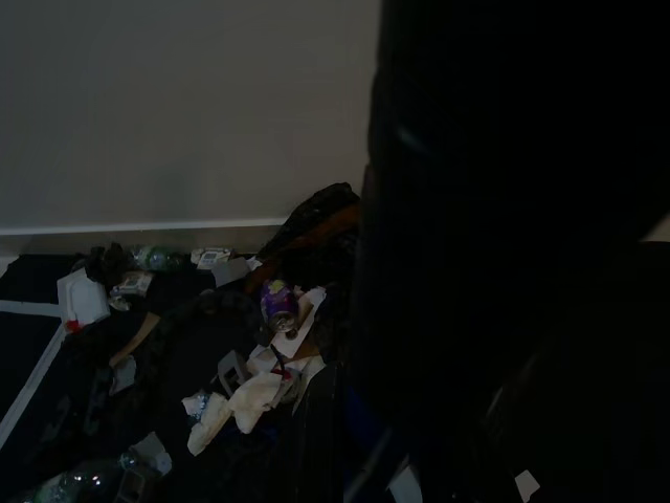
Out of point 393,478 and point 231,31, which one is the farther away? Reply in plain English.
=> It's point 231,31.
Could you tell me how far apart point 393,478 and point 231,31 really are, in inches? Reply in plain English.
=> My estimate is 15.9 in.
depth from camera for point 240,353
I need it in inches. Reply in plain English.
=> Somewhere near 19.3 in.
Point 290,102 closer than 8.8 in to the lens? Return a boolean.
=> false
Depth ordering question: point 198,393 in front of point 221,23 relative to the camera? Return a boolean.
=> false
What is the true 3D distance from point 14,477 to point 221,23, in inches? Reply in plain English.
=> Estimated: 20.4 in.
dist point 290,102 to point 198,393, in inches? Reply in plain English.
=> 13.0 in or so.
How far from the camera would you say point 14,477 is, in inches? Reply in plain English.
=> Somewhere near 17.9 in.
